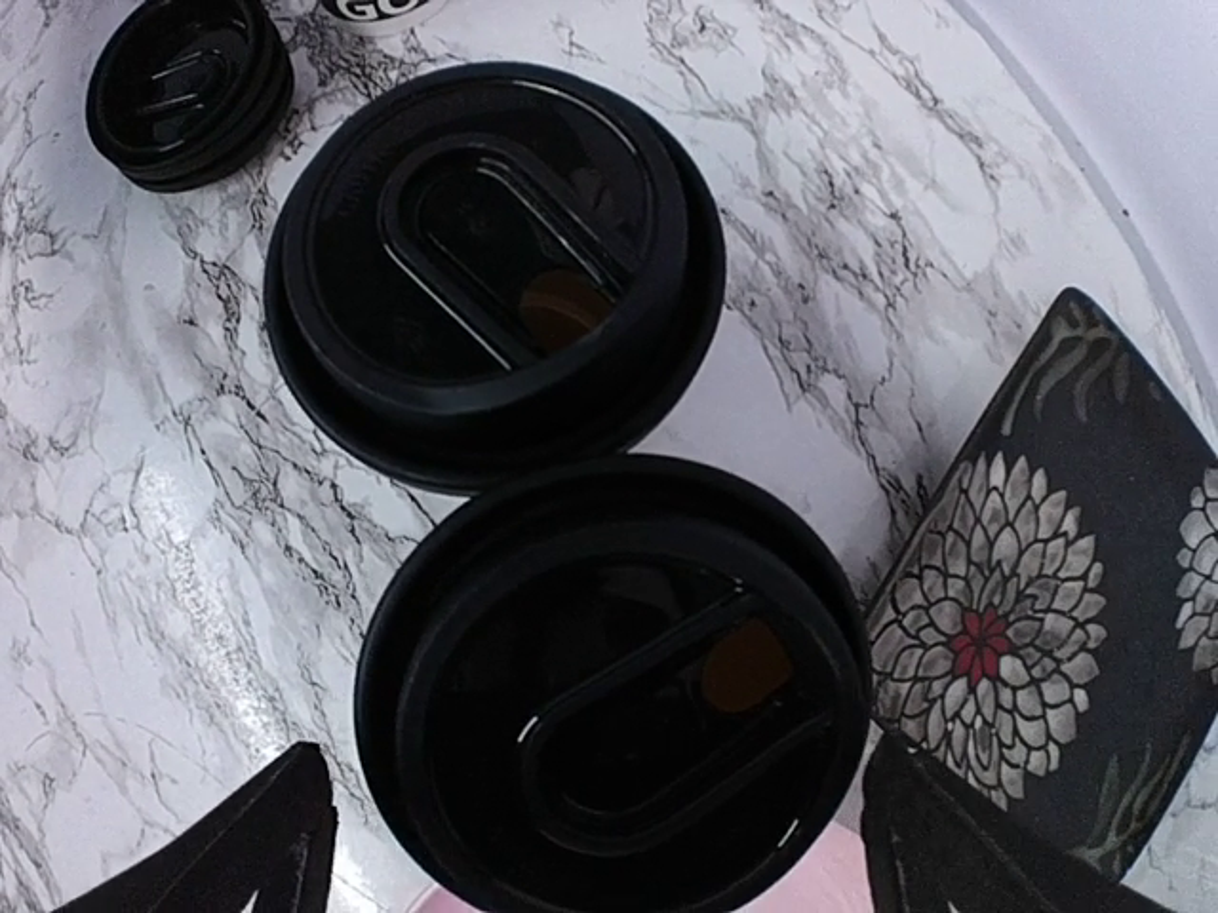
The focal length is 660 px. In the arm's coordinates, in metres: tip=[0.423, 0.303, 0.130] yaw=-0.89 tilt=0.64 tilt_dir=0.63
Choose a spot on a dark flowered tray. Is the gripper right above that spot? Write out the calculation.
Dark flowered tray: at (1066, 571)
Where the gripper would land: (599, 774)
Gap right in the image ~ 0.190 m
Gap up in the image ~ 0.023 m
Image right, in the arm's axes = (cos(yaw), sin(yaw)) = (cos(-0.89), sin(-0.89)) = (0.629, -0.777)
Image up, in the arm's axes = (-sin(yaw), cos(yaw)) = (0.777, 0.629)
Move = gap right * image right + gap up * image up = 0.190 * (0.629, -0.777) + 0.023 * (0.777, 0.629) = (0.137, -0.133) m
New position = tip + move = (0.423, 0.303) + (0.137, -0.133) = (0.560, 0.170) m
Distance to move = sqrt(0.137**2 + (-0.133)**2) = 0.191 m
Lined up (within 0.02 m)? 0.191 >= 0.02, so no
